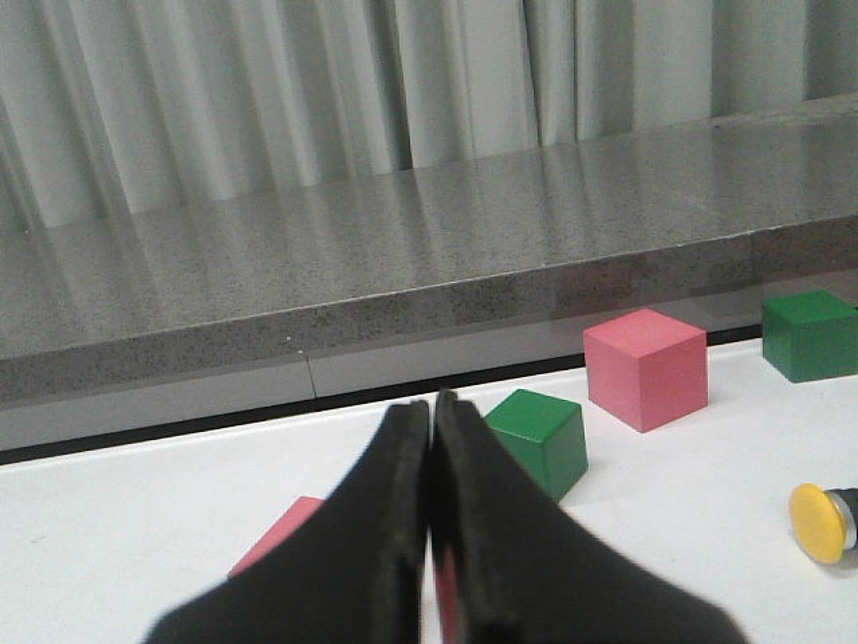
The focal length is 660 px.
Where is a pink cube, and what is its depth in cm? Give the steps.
Pixel: (645, 356)
Edges: (588, 375), (705, 364)
Size in pixels = sqrt((705 - 588)**2 + (375 - 364)**2) = 118 px
Actual size ~ 8.2 cm
Depth = focal length * actual size / size in pixels = 660 * 8.2 / 118 = 45.9 cm
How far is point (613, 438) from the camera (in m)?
0.47
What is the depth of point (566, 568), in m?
0.07
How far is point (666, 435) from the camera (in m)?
0.46
